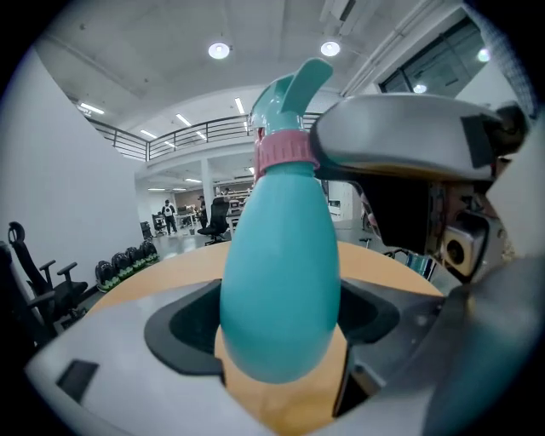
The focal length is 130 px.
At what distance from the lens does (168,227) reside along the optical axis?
4.262 metres

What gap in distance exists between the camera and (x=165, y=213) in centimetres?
420.1

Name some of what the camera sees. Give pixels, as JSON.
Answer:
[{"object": "teal spray bottle", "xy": [278, 281]}]
